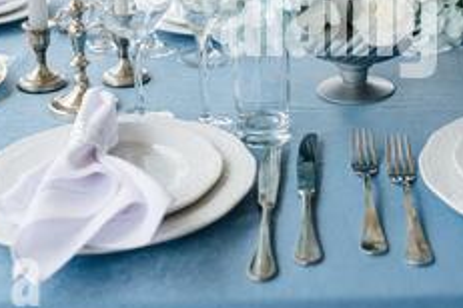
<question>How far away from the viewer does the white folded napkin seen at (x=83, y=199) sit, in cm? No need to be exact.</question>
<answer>135</answer>
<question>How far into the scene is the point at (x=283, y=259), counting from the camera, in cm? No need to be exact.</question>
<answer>133</answer>
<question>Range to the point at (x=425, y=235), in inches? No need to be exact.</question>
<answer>54</answer>
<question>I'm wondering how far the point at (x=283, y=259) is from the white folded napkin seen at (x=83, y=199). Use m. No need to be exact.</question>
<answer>0.20</answer>
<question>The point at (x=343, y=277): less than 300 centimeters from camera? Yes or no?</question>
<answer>Yes.</answer>
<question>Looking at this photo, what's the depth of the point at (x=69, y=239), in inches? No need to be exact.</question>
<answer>51</answer>
